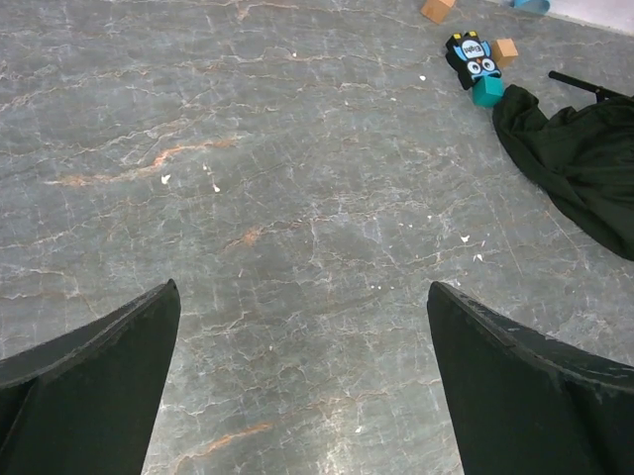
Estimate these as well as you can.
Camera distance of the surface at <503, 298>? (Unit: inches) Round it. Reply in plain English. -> In camera coordinates, the surface at <503, 298> has a depth of 18 inches.
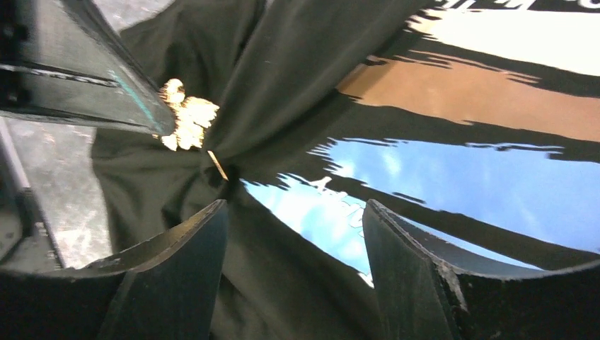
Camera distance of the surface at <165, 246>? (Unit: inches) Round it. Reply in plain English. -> In camera coordinates, the surface at <165, 246> has a depth of 3 inches.
